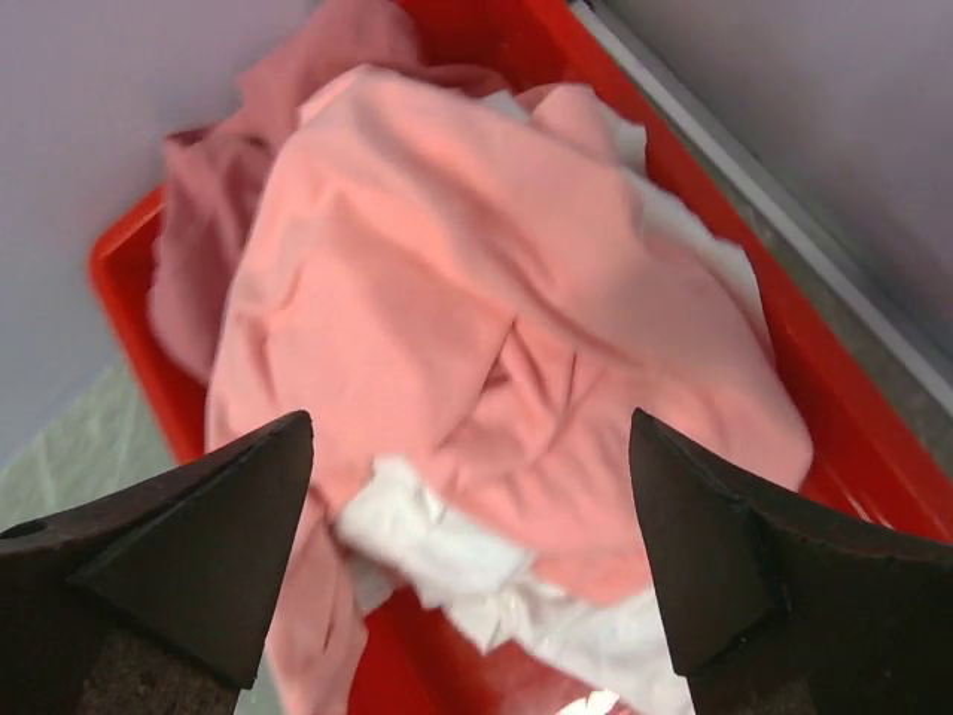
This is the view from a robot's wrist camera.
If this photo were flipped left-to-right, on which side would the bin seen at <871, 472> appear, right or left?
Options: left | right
left
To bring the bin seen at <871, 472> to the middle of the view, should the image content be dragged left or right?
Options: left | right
left
